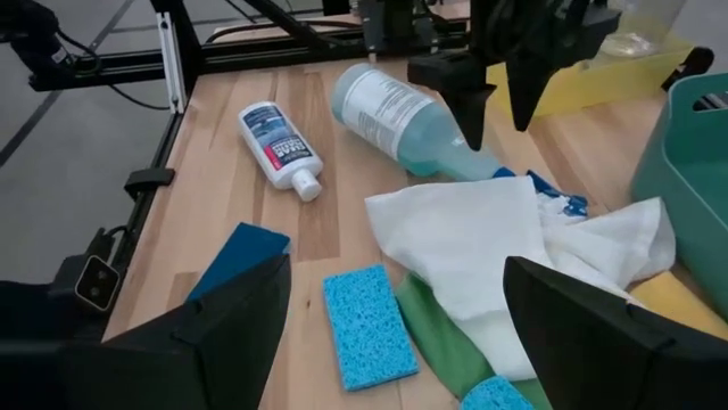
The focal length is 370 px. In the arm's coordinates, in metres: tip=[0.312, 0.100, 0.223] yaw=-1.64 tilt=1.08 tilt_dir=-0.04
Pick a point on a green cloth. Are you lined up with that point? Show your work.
Green cloth: pixel (451, 353)
Going straight down, the gripper lands: below the picture
Gap right in the picture ≈ 0.048 m
Gap up in the picture ≈ 0.057 m
Picture right, in the arm's axes = (cos(yaw), sin(yaw)) = (cos(-1.64), sin(-1.64)) = (-0.069, -0.998)
Picture up, in the arm's axes = (-sin(yaw), cos(yaw)) = (0.998, -0.069)
Move = gap right · picture right + gap up · picture up = 0.048 · (-0.069, -0.998) + 0.057 · (0.998, -0.069) = (0.054, -0.052) m
Goal = tip + move = (0.312, 0.100) + (0.054, -0.052) = (0.366, 0.048) m
Distance to move = √(0.054² + (-0.052)²) = 0.075 m
Lined up (within 0.02 m)? 0.075 ≥ 0.02, so no
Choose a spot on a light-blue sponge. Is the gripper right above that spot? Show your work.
Light-blue sponge: pixel (375, 352)
Going straight down, the gripper lands: below the picture
Gap right in the picture ≈ -0.016 m
Gap up in the picture ≈ 0.057 m
Picture right, in the arm's axes = (cos(yaw), sin(yaw)) = (cos(-1.64), sin(-1.64)) = (-0.069, -0.998)
Picture up, in the arm's axes = (-sin(yaw), cos(yaw)) = (0.998, -0.069)
Move = gap right · picture right + gap up · picture up = -0.016 · (-0.069, -0.998) + 0.057 · (0.998, -0.069) = (0.058, 0.012) m
Goal = tip + move = (0.312, 0.100) + (0.058, 0.012) = (0.370, 0.112) m
Distance to move = √(0.058² + 0.012²) = 0.059 m
Lined up (within 0.02 m)? 0.059 ≥ 0.02, so no
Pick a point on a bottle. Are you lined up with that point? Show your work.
Bottle: pixel (287, 157)
Going straight down, the gripper lands: below the picture
Gap right in the picture ≈ -0.118 m
Gap up in the picture ≈ 0.284 m
Picture right, in the arm's axes = (cos(yaw), sin(yaw)) = (cos(-1.64), sin(-1.64)) = (-0.069, -0.998)
Picture up, in the arm's axes = (-sin(yaw), cos(yaw)) = (0.998, -0.069)
Move = gap right · picture right + gap up · picture up = -0.118 · (-0.069, -0.998) + 0.284 · (0.998, -0.069) = (0.292, 0.098) m
Goal = tip + move = (0.312, 0.100) + (0.292, 0.098) = (0.604, 0.198) m
Distance to move = √(0.292² + 0.098²) = 0.308 m
Lined up (within 0.02 m)? 0.308 ≥ 0.02, so no
